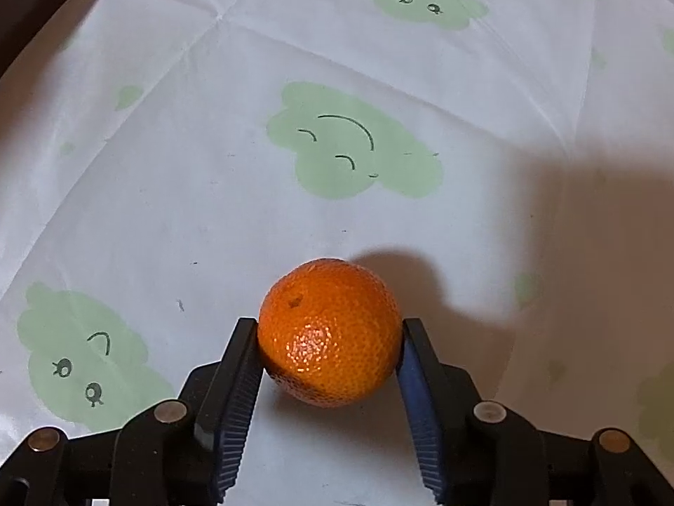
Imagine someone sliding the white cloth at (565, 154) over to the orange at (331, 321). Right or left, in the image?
Left
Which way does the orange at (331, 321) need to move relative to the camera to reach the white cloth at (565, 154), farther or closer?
Farther
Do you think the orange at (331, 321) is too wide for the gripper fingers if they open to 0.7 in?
Yes
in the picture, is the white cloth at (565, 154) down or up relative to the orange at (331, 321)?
Up
